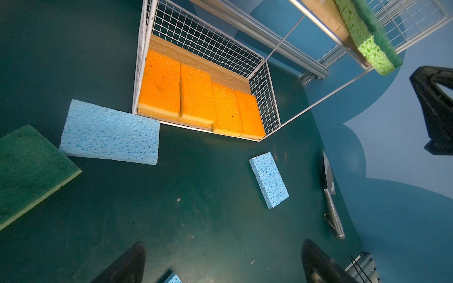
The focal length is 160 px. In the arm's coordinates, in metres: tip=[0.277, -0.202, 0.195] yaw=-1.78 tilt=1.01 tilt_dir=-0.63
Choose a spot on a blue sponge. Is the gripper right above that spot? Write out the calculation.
Blue sponge: pixel (104, 133)
Where the gripper would land: (157, 232)
Error right in the image ≈ -0.095 m
Error up in the image ≈ 0.122 m
Image right, in the arm's axes = (cos(yaw), sin(yaw)) = (cos(-1.78), sin(-1.78)) = (-0.208, -0.978)
Image up, in the arm's axes = (-sin(yaw), cos(yaw)) = (0.978, -0.208)
Move = error right × image right + error up × image up = -0.095 × (-0.208, -0.978) + 0.122 × (0.978, -0.208) = (0.139, 0.068) m
New position = tip + move = (0.277, -0.202) + (0.139, 0.068) = (0.416, -0.134) m
Distance to move = √(0.139² + 0.068²) = 0.155 m
Lined up (within 0.02 m)? 0.155 ≥ 0.02, so no
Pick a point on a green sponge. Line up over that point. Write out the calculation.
Green sponge: pixel (367, 32)
Where the gripper would land: (157, 232)
Error right in the image ≈ 0.132 m
Error up in the image ≈ 0.187 m
Image right, in the arm's axes = (cos(yaw), sin(yaw)) = (cos(-1.78), sin(-1.78)) = (-0.208, -0.978)
Image up, in the arm's axes = (-sin(yaw), cos(yaw)) = (0.978, -0.208)
Move = error right × image right + error up × image up = 0.132 × (-0.208, -0.978) + 0.187 × (0.978, -0.208) = (0.155, -0.168) m
New position = tip + move = (0.277, -0.202) + (0.155, -0.168) = (0.432, -0.370) m
Distance to move = √(0.155² + (-0.168)²) = 0.229 m
Lined up to begin with (within 0.02 m)? 0.229 ≥ 0.02, so no
